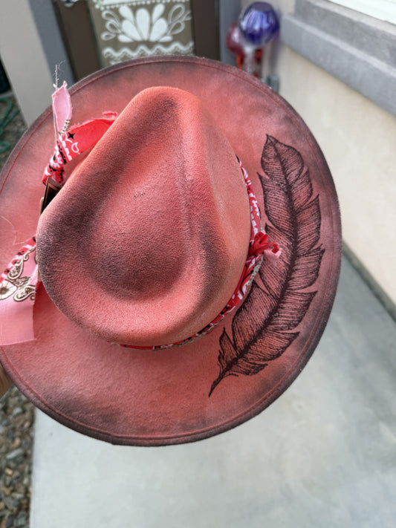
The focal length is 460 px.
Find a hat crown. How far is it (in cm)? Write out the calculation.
Location: (149, 226)
Edge pixels: (109, 339), (192, 96)
Size in the image = sqrt((192 - 109)^2 + (339 - 96)^2) = 257 px
Real size ≈ 18.5 cm
Depth = focal length * real size / size in the image = 460 * 18.5 / 257 = 33.1 cm
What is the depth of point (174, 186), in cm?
32.6
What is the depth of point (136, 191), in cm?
32.9
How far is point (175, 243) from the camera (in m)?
0.322
